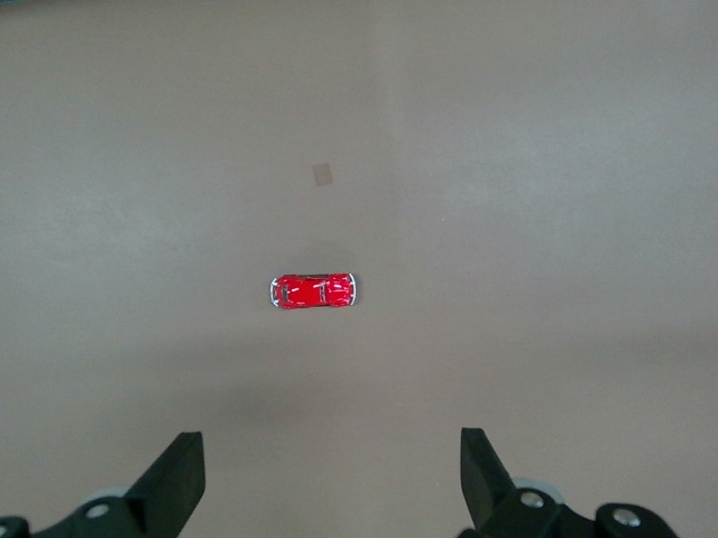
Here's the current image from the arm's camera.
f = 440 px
* **sensor-to-red beetle toy seen at (314,289) distance (inches):** 22.9
* **measured distance the red beetle toy seen at (314,289) to the surface at (495,151) (inches):** 12.1
* **true distance the surface at (427,470) to the surface at (49,138) (inches):** 28.0
* **the surface at (427,470) distance from viewpoint (inches):** 24.5
* **depth to the surface at (49,138) (inches):** 23.7
* **depth of the surface at (495,151) (inches):** 23.1
